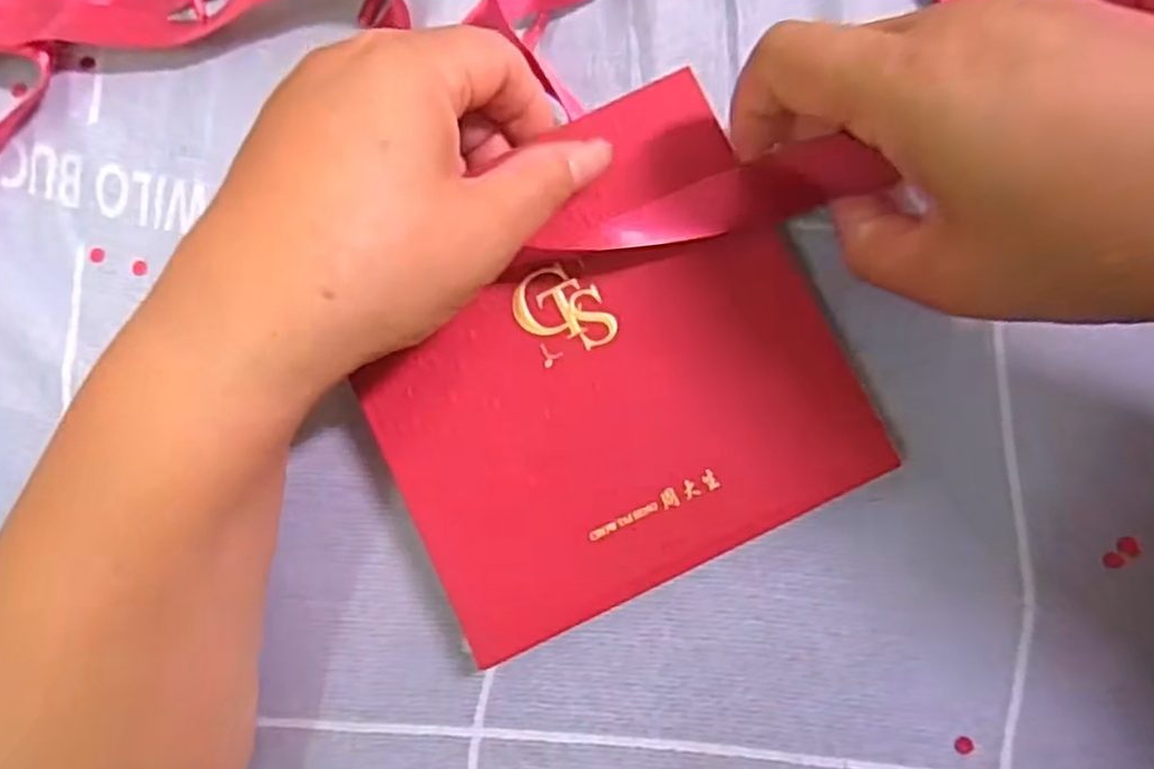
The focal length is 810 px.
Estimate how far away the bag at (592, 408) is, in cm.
24.9
